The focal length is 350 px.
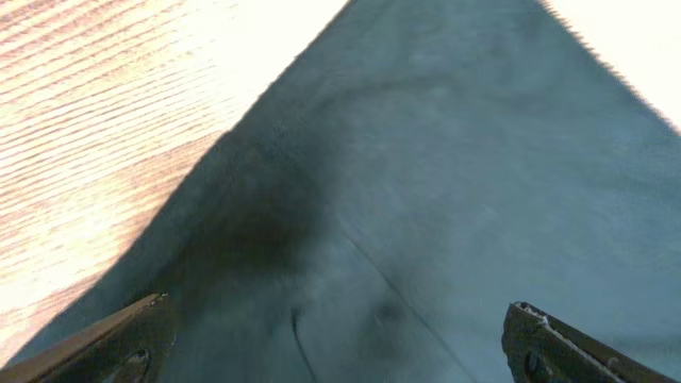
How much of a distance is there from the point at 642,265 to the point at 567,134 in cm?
8.3

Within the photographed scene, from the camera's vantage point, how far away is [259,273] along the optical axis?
17.1 centimetres

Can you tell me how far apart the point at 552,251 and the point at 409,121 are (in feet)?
0.341

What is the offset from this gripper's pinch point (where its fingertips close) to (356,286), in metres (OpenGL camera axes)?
(0.009, -0.014, -0.079)

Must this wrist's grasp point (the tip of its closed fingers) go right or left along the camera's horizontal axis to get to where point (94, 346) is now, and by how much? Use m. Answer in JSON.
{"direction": "left", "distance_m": 0.047}

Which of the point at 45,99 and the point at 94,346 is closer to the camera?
the point at 94,346

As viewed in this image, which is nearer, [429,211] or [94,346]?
[94,346]

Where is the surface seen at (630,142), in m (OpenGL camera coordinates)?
(0.161, 0.028, -0.190)

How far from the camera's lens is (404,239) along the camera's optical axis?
0.178 meters

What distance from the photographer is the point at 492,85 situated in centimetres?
18.5

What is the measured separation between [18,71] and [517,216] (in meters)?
0.260

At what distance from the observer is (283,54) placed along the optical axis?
177mm

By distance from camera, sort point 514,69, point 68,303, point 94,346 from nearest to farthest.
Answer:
point 94,346 → point 68,303 → point 514,69

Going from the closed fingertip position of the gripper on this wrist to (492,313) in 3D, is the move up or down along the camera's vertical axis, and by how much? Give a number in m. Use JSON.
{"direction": "down", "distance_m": 0.029}

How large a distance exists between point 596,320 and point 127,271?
24.3 cm

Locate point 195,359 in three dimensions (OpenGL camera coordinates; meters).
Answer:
(-0.071, -0.081, -0.166)

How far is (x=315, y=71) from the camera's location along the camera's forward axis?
6.99 inches

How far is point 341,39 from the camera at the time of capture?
0.180 meters

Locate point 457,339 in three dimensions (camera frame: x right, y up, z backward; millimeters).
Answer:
(59, -76, -177)

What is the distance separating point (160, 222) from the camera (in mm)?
168

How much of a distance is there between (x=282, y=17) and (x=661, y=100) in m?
0.215

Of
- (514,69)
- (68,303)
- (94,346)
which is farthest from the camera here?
(514,69)

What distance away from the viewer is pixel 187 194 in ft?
0.556

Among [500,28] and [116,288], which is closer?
[116,288]

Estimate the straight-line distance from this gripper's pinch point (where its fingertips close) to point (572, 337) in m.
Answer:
0.055

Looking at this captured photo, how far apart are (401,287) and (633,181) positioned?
0.469 feet

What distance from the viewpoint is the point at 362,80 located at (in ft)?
0.589
